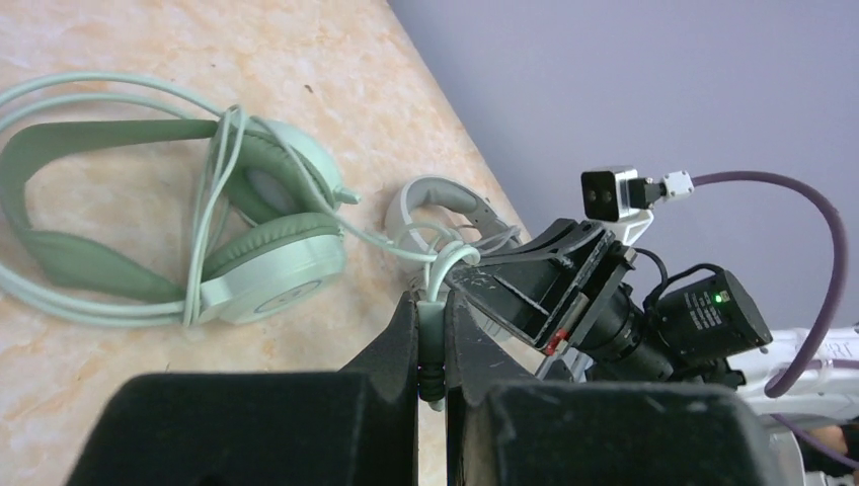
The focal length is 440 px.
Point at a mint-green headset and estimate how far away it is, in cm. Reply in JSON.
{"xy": [254, 273], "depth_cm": 27.3}
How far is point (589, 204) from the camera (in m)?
0.366
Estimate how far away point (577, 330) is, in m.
0.300
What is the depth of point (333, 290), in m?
0.411
